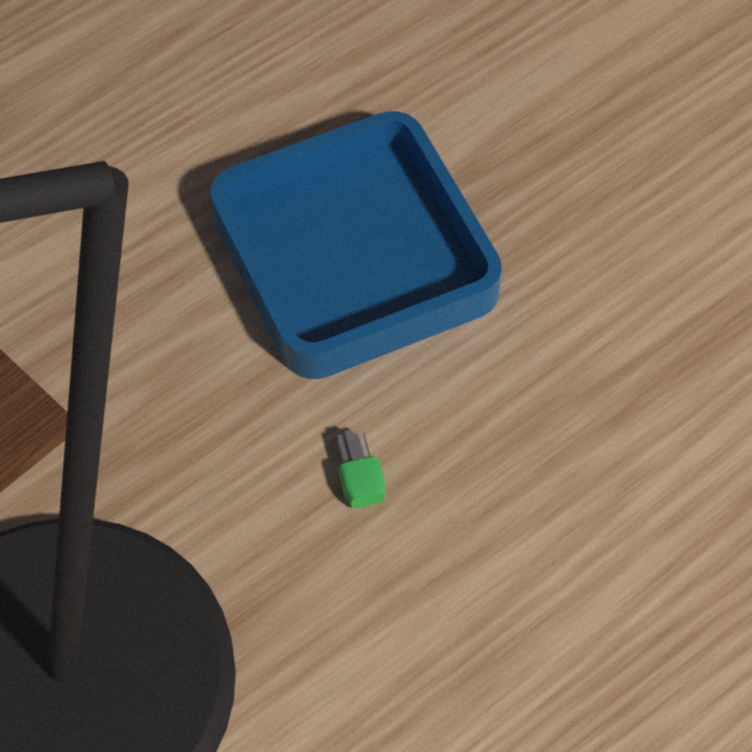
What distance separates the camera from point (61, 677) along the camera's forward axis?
0.751 m

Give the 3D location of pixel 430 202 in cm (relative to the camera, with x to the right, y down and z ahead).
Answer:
(2.6, -8.1, 89.4)

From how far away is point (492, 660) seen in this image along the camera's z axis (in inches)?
30.60

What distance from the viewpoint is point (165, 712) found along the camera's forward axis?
29.43 inches

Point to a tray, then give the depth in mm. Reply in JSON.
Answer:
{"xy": [355, 244], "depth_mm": 882}

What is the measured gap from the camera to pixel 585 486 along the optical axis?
2.687 feet

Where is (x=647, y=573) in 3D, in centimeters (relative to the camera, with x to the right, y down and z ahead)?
(11.3, 8.3, 79.7)

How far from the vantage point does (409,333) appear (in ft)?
2.784

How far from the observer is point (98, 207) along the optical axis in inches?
20.63

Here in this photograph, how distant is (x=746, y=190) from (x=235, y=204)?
0.791 feet

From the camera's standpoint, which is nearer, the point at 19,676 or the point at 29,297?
the point at 19,676

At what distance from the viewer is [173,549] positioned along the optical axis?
79.0cm

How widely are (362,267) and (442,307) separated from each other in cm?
5.2

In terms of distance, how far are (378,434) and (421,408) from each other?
2.3cm

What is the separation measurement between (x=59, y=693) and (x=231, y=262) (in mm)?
228

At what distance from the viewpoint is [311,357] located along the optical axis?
2.731ft

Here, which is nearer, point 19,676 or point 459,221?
point 19,676

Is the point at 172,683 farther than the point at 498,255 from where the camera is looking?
No
